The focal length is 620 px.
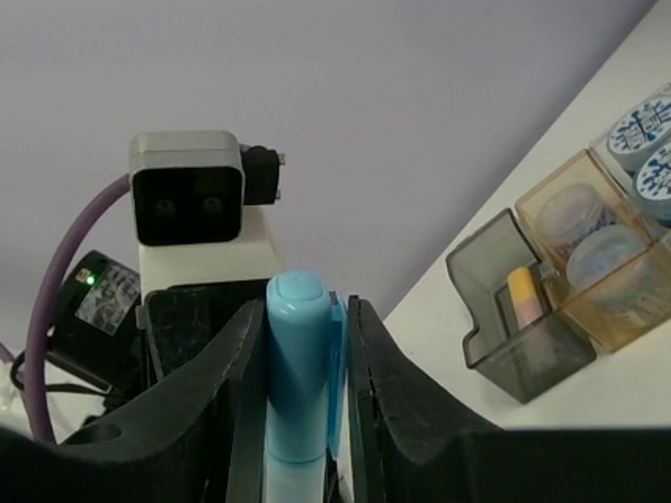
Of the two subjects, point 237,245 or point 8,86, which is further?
point 8,86

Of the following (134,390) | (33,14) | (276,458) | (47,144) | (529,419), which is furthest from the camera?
(47,144)

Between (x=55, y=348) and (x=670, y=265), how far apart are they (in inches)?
14.85

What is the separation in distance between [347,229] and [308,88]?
17.3 cm

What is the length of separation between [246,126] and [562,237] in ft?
1.181

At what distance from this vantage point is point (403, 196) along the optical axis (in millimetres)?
750

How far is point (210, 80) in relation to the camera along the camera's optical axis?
66.8cm

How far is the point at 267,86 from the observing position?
2.234ft

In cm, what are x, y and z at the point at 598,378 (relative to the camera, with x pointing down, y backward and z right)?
(9.3, -45.5, 19.2)

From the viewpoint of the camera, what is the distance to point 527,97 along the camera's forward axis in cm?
74.2

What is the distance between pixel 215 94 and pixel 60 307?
43.2cm

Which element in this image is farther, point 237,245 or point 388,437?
point 237,245

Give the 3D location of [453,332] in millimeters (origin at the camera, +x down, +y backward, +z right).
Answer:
(82, -632, 120)

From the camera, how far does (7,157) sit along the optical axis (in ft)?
2.126

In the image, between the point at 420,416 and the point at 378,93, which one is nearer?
the point at 420,416

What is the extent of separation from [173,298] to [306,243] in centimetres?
52.1

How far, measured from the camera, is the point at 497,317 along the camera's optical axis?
1.913 ft

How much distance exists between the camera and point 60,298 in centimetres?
28.9

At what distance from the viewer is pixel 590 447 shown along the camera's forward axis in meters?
0.033

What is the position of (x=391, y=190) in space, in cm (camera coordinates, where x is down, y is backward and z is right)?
(-7.4, -74.4, 6.7)

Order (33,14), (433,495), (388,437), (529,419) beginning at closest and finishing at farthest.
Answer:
(433,495) < (388,437) < (529,419) < (33,14)

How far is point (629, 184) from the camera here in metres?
0.483

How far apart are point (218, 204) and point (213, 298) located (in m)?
0.038
